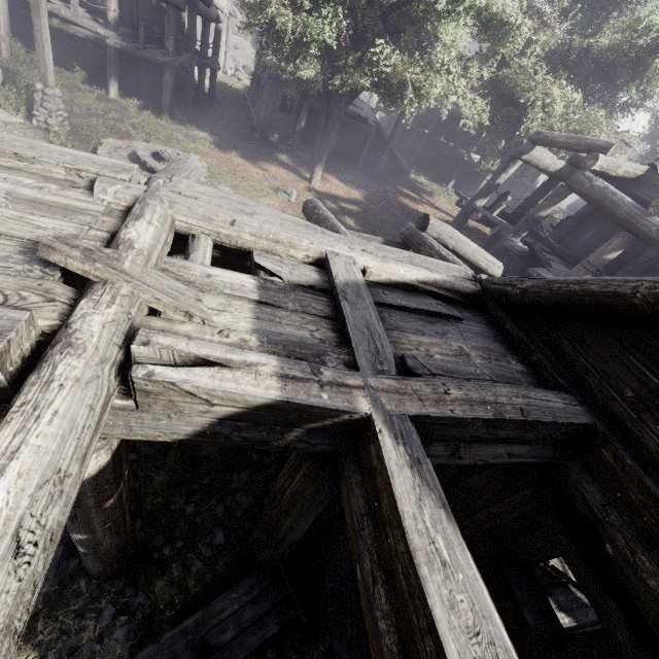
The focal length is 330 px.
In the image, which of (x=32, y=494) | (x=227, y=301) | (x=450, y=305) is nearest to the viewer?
(x=32, y=494)

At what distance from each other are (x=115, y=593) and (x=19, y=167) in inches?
202

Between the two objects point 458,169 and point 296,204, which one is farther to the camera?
point 458,169

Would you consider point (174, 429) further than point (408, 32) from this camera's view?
No

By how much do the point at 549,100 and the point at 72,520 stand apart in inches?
635

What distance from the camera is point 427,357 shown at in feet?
10.5

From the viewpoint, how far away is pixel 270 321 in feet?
9.58

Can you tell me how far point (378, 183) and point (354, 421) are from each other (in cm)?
2091

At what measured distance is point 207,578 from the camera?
470 cm

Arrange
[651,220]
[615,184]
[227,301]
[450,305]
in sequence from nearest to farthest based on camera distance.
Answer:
[227,301] → [450,305] → [651,220] → [615,184]

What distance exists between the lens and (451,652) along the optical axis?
1.44 m

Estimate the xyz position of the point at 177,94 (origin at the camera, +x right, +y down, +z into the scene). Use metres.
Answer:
(-9.42, -14.59, 20.44)

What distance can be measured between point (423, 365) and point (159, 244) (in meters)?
2.63

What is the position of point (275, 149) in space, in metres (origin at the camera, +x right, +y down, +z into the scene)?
(-3.08, -10.22, 18.75)

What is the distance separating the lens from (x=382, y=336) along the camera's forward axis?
310 cm

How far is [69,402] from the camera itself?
1.62 metres

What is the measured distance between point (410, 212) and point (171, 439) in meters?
18.6

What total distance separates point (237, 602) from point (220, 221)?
4899mm

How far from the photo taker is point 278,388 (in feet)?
7.22

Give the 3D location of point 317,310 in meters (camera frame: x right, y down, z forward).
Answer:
(-0.12, -0.19, 3.27)

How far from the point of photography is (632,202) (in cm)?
798

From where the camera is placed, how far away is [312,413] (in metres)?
2.31

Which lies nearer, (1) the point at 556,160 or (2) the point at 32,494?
(2) the point at 32,494
